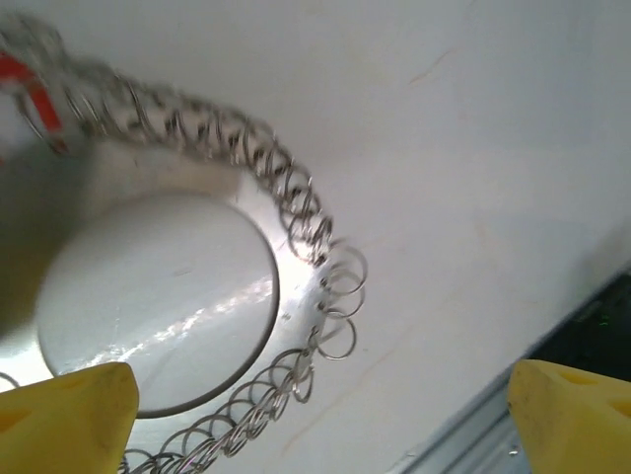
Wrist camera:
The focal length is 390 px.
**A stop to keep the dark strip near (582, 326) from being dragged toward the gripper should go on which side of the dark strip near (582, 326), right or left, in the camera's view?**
left

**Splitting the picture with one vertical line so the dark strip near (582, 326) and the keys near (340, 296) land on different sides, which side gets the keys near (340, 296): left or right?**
left

